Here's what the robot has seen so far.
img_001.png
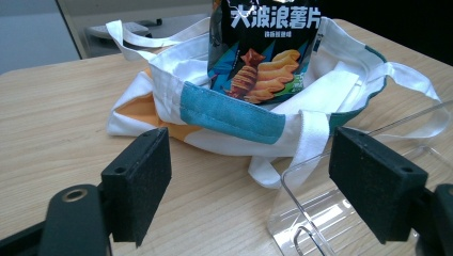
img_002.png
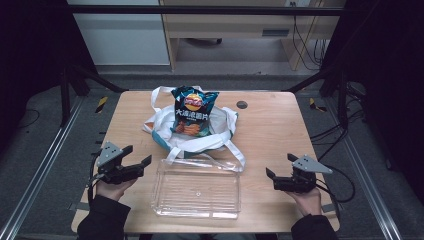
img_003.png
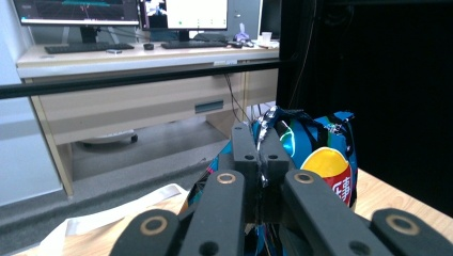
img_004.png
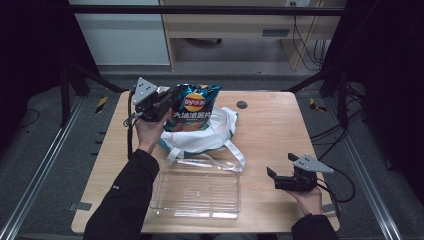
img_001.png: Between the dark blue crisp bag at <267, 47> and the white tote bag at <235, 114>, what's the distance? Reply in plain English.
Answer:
Between the dark blue crisp bag at <267, 47> and the white tote bag at <235, 114>, the distance is 11.4 centimeters.
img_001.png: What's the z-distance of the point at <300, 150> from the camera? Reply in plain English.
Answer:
The image puts the point at <300, 150> at a depth of 18.4 centimeters.
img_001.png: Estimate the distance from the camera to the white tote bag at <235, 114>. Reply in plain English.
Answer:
Looking through the camera, the white tote bag at <235, 114> is about 19.6 centimeters away.
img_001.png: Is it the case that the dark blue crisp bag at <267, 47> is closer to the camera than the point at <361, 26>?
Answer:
Yes.
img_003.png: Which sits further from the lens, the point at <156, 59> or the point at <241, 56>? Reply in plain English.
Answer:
Comparing how far the point at <241, 56> and the point at <156, 59> are from the camera, the farther is the point at <241, 56>.
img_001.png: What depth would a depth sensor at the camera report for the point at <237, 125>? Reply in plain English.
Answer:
The z-distance from the camera to the point at <237, 125> is 19.9 centimeters.
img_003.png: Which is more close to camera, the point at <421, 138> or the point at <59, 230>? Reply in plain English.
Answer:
Between the point at <421, 138> and the point at <59, 230>, the one closer to the camera is the point at <59, 230>.
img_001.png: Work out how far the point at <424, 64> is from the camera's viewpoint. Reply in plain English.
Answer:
In camera coordinates, the point at <424, 64> has a depth of 48.8 centimeters.
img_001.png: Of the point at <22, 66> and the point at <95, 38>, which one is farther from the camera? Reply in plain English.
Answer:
From the camera's viewpoint, the farther of the point at <95, 38> and the point at <22, 66> is the point at <95, 38>.
